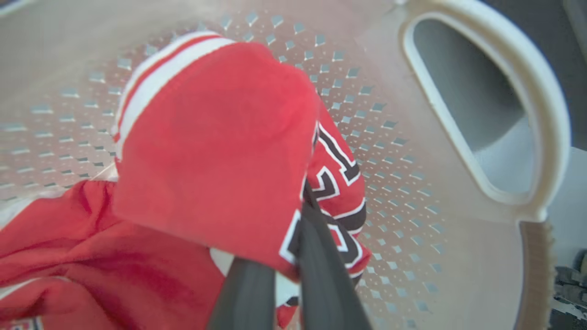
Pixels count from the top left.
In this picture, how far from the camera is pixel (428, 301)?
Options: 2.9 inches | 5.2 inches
5.2 inches
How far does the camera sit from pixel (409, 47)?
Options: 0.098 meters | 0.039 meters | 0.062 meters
0.098 meters
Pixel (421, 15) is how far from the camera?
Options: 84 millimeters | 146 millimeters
84 millimeters
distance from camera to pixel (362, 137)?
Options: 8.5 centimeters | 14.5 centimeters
14.5 centimeters
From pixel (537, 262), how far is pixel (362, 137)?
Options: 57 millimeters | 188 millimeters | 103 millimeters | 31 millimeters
103 millimeters
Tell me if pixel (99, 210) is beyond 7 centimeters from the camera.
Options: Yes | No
Yes
